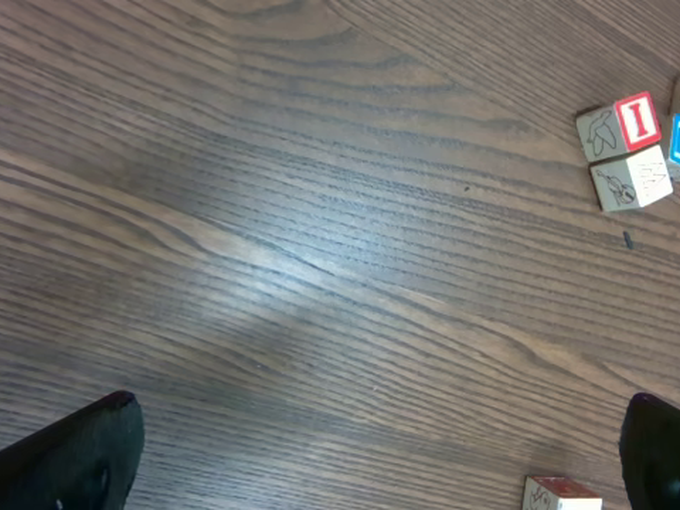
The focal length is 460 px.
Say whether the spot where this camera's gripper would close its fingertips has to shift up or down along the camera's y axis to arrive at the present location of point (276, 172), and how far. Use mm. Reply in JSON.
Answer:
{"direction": "up", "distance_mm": 74}

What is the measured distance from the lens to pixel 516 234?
0.27 metres

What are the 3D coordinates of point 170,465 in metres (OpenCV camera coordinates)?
(-0.076, 0.095, 0.213)

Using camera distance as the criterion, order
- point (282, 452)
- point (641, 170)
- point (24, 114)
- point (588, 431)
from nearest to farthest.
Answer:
1. point (24, 114)
2. point (282, 452)
3. point (641, 170)
4. point (588, 431)

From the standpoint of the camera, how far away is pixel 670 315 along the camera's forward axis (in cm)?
30.1

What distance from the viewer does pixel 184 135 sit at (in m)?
0.22

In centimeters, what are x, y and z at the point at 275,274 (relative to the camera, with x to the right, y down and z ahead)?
(-3.1, 0.9, 22.6)

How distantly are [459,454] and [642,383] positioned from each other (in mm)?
143

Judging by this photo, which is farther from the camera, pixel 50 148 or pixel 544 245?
pixel 544 245

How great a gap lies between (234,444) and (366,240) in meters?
0.12

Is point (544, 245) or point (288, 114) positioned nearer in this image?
point (288, 114)

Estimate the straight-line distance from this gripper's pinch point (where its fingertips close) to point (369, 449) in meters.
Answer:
0.16

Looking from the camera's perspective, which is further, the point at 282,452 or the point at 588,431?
the point at 588,431

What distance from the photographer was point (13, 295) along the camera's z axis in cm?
19.7

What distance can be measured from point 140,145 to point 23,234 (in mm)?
60

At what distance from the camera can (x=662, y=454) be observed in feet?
0.23

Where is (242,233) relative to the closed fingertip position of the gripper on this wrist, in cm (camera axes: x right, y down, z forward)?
(-5.2, -4.4, 12.8)

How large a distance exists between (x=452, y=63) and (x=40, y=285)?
0.756 feet

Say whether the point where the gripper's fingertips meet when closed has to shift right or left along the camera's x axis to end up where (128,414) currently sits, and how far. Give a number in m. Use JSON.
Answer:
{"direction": "left", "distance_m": 0.049}

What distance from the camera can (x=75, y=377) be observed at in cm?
20.3

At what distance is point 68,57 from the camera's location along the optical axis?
20.4 centimetres

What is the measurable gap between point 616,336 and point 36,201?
12.90 inches

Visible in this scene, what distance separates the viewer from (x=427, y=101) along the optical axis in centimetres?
25.1

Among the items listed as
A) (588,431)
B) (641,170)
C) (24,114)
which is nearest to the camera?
(24,114)

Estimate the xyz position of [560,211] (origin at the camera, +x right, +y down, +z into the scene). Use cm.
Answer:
(13.7, -2.7, 27.5)

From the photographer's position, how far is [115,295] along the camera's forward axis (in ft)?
0.68

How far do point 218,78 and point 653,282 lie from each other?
298 millimetres
